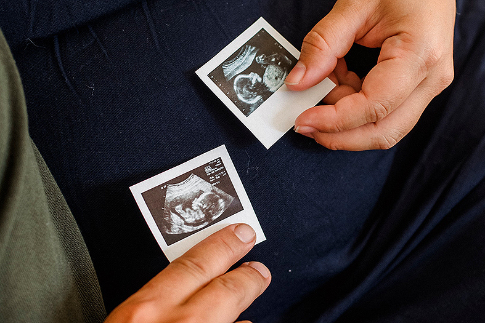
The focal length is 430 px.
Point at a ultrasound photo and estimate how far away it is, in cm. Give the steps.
Position in the image: (192, 201)
Edge pixels: (154, 218), (232, 183)
Apparent size = √((232 - 154)² + (218 - 183)²) = 85 px
True size ≈ 5.3 cm
Distance = focal length · true size / apparent size = 430 · 5.3 / 85 = 26.8 cm
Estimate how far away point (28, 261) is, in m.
0.20
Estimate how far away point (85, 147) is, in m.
0.25
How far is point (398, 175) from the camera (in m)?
0.29
